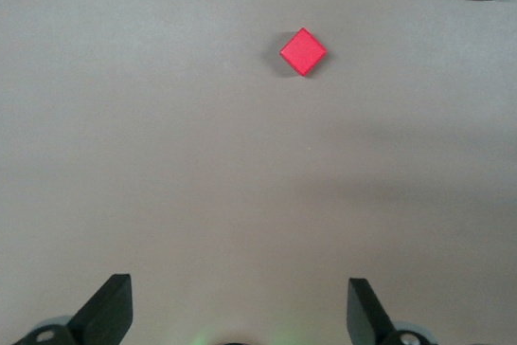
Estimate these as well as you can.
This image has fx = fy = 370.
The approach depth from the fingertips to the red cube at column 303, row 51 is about 38 centimeters.
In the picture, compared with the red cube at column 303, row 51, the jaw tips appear lower.
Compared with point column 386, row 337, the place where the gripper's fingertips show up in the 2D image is higher.
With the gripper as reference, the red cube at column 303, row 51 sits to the right.
